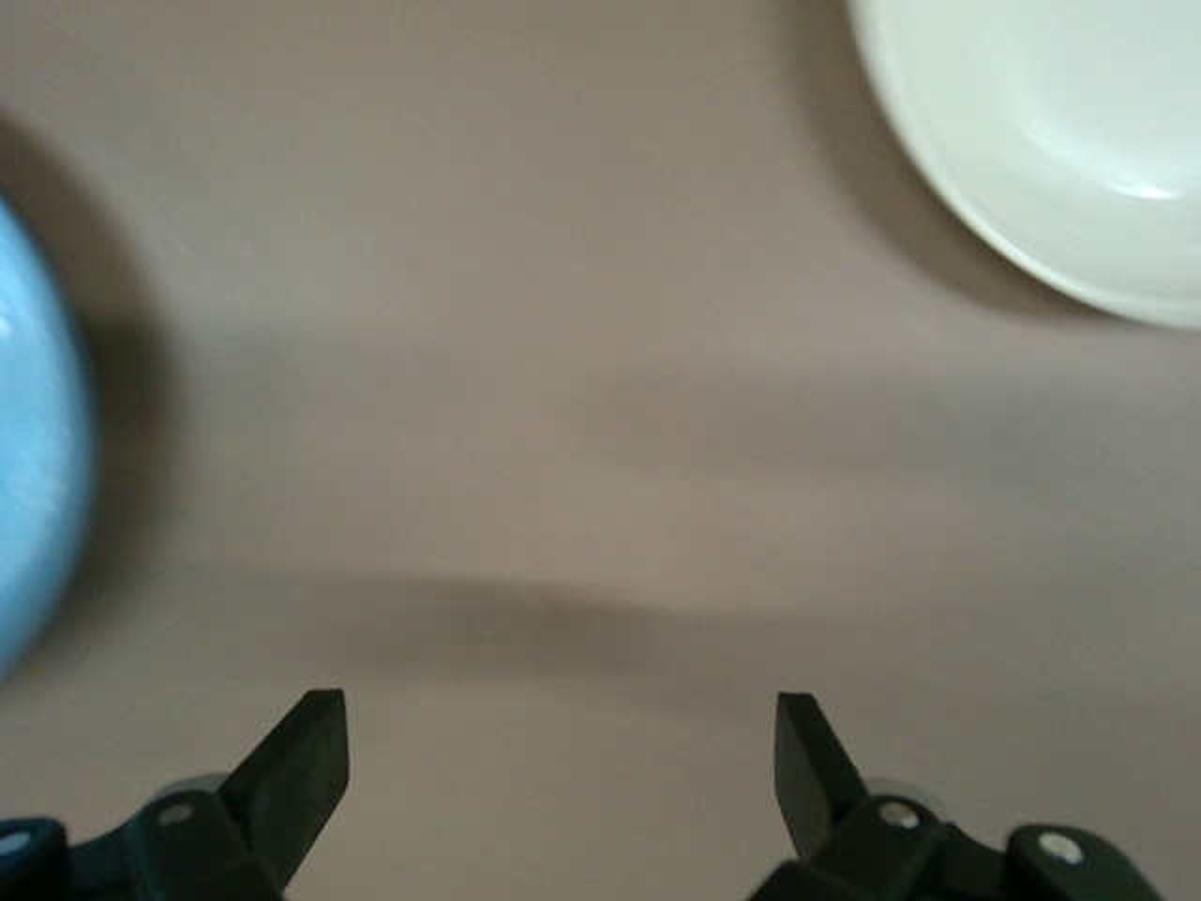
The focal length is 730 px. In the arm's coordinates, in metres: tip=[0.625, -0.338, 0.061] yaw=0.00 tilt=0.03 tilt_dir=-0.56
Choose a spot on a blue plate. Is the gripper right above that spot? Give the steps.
Blue plate: at (47, 442)
Spot straight below the gripper: (568, 634)
Error right in the picture: about -0.142 m
Error up in the picture: about 0.066 m
Picture right, in the arm's axes = (cos(yaw), sin(yaw)) = (cos(0.00), sin(0.00)) = (1.000, 0.000)
Picture up, in the arm's axes = (-sin(yaw), cos(yaw)) = (0.000, 1.000)
Move = error right * picture right + error up * picture up = -0.142 * (1.000, 0.000) + 0.066 * (0.000, 1.000) = (-0.142, 0.066) m
New position = tip + move = (0.625, -0.338) + (-0.142, 0.066) = (0.483, -0.272) m
Length of the move = sqrt((-0.142)^2 + 0.066^2) = 0.157 m
Lined up (within 0.02 m)? 0.157 >= 0.02, so no
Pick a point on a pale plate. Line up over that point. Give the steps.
Pale plate: at (1048, 113)
Spot straight below the gripper: (568, 634)
Error right in the picture: about 0.140 m
Error up in the picture: about 0.151 m
Picture right, in the arm's axes = (cos(yaw), sin(yaw)) = (cos(0.00), sin(0.00)) = (1.000, 0.000)
Picture up, in the arm's axes = (-sin(yaw), cos(yaw)) = (0.000, 1.000)
Move = error right * picture right + error up * picture up = 0.140 * (1.000, 0.000) + 0.151 * (0.000, 1.000) = (0.140, 0.151) m
New position = tip + move = (0.625, -0.338) + (0.140, 0.151) = (0.765, -0.187) m
Length of the move = sqrt(0.140^2 + 0.151^2) = 0.206 m
Lined up before moving (within 0.02 m)? 0.206 >= 0.02, so no
